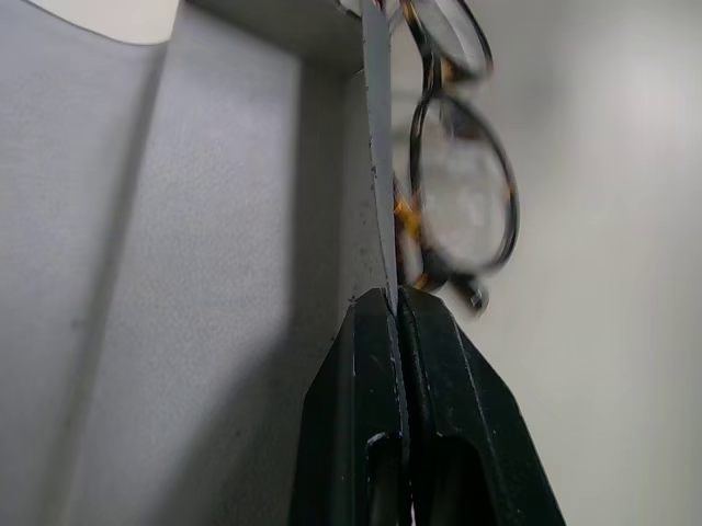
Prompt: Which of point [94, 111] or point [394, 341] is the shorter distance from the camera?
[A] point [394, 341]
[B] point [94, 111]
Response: [A] point [394, 341]

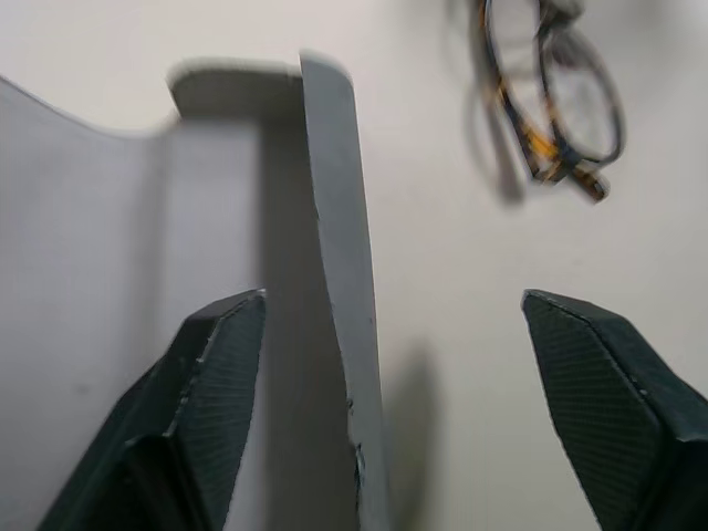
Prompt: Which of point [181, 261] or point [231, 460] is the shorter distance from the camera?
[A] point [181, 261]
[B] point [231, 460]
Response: [B] point [231, 460]

